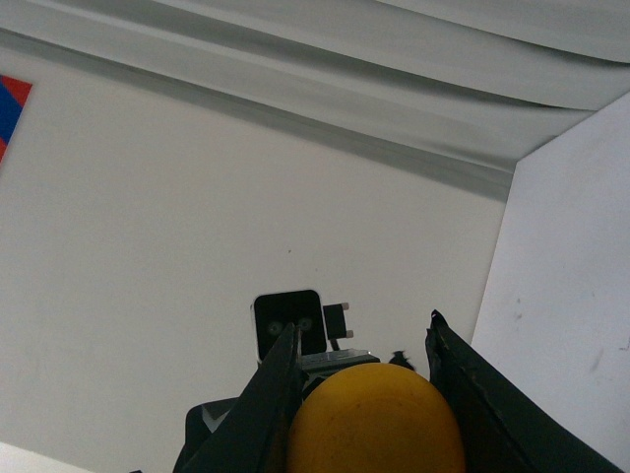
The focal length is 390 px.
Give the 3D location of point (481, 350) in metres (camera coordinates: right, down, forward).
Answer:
(0.317, 0.208, 0.744)

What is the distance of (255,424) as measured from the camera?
66 mm

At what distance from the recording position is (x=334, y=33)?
53.0 cm

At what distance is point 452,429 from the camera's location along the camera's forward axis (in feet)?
0.257

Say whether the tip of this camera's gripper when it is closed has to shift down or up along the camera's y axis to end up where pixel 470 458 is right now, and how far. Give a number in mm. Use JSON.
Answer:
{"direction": "down", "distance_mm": 21}

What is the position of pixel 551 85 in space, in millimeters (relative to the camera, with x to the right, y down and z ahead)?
(328, -217, 539)

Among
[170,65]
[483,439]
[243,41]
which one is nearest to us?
[483,439]

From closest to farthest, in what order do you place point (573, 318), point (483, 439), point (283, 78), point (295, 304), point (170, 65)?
1. point (483, 439)
2. point (295, 304)
3. point (573, 318)
4. point (283, 78)
5. point (170, 65)

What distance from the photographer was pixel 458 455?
3.01 inches

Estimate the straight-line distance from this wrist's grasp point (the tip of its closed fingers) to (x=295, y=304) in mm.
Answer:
149

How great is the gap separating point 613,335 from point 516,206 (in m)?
0.376

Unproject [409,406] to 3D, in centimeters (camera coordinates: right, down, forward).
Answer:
(1.8, 3.2, 7.7)

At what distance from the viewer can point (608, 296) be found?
18.55 inches

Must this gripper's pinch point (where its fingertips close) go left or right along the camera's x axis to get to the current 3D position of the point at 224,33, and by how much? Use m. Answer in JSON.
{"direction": "left", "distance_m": 0.147}

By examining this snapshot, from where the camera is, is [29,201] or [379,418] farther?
[29,201]

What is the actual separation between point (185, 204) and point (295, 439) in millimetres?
800

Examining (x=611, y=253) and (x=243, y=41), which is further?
(x=243, y=41)

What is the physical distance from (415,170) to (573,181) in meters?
0.298

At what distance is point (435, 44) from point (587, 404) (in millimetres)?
476

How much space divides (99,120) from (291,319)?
809 mm

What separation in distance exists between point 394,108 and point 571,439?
27.50 inches

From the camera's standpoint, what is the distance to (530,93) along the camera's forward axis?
0.566 meters

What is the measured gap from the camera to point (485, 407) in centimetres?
6.9

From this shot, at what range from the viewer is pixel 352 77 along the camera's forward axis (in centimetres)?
62.8

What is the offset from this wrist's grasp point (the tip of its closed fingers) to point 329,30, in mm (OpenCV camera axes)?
(10, -309, 428)

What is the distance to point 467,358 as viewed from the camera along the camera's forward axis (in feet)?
0.262

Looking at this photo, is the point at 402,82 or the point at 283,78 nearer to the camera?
the point at 402,82
